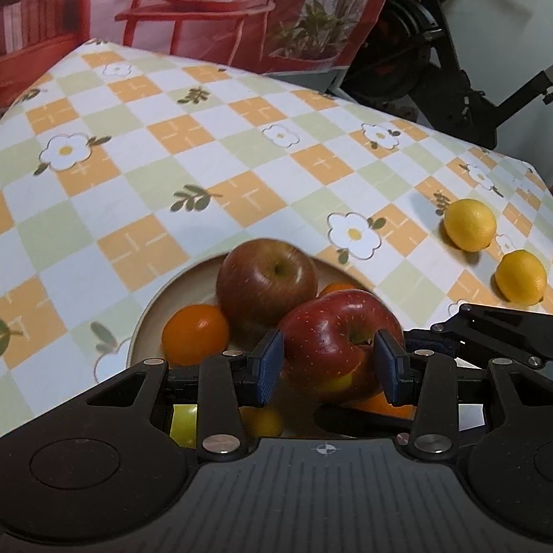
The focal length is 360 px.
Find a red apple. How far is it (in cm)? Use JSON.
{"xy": [330, 332], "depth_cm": 15.0}
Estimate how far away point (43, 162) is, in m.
0.249
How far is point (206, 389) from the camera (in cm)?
8.2
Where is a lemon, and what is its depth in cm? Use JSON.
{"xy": [520, 276], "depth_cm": 34.3}
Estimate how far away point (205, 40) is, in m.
0.754
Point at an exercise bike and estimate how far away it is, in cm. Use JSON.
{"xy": [391, 68], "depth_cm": 129.0}
